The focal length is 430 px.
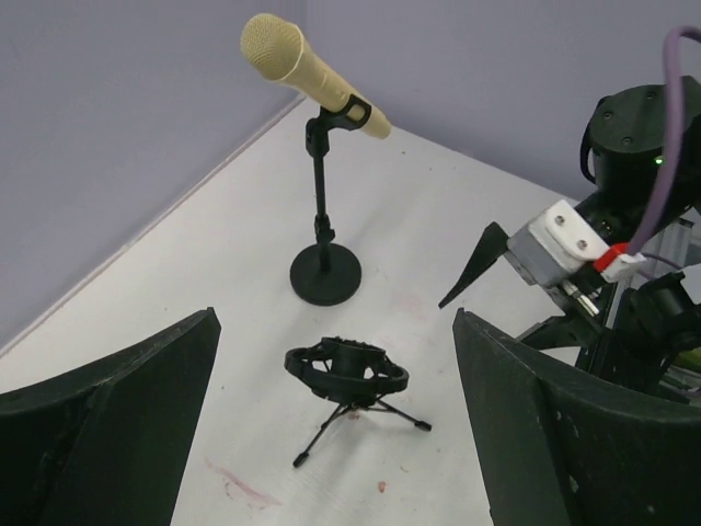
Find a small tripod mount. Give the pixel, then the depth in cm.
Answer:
[348,379], 31.6 cm

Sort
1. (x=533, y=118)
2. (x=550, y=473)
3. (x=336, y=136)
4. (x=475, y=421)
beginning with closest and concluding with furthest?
(x=550, y=473), (x=475, y=421), (x=533, y=118), (x=336, y=136)

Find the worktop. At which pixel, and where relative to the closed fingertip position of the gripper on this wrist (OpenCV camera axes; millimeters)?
(460,219), offset (200, -106, 626)

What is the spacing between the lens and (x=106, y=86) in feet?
1.92

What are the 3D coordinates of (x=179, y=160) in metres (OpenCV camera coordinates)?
(-0.312, -0.192, 0.763)

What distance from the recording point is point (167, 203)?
0.78 metres

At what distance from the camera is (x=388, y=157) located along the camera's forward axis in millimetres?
867

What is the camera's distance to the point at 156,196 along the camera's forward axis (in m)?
0.75

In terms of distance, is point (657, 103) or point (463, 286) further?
point (463, 286)

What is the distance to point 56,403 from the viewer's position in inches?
2.80

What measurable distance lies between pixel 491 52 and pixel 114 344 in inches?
30.76

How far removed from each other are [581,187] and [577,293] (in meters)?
0.63

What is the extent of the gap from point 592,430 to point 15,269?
0.73 meters

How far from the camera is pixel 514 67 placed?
29.34 inches

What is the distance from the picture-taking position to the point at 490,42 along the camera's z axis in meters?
0.74

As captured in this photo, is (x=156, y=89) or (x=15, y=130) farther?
(x=156, y=89)

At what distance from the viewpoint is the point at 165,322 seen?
649 millimetres

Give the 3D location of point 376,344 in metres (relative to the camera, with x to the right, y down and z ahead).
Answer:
(0.034, 0.113, 0.635)

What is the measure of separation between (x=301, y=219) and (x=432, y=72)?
1.278ft
